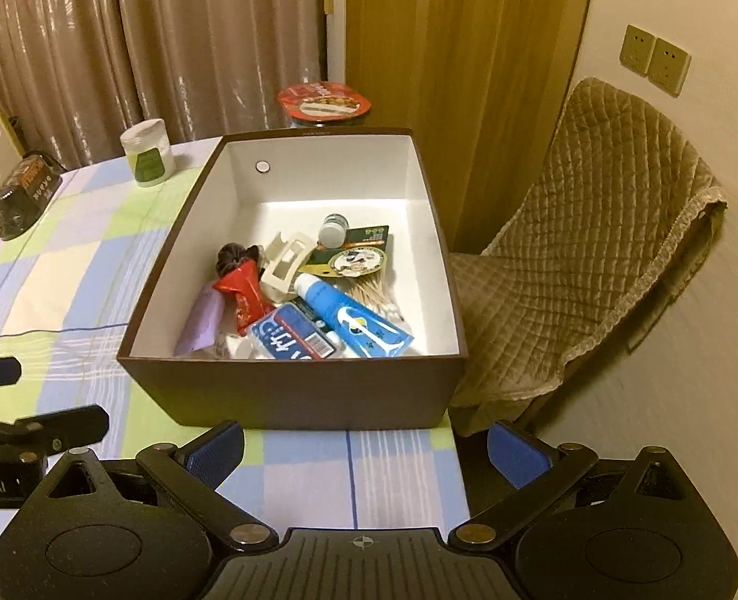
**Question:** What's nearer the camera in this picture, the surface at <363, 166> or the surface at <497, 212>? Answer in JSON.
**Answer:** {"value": "surface at <363, 166>"}

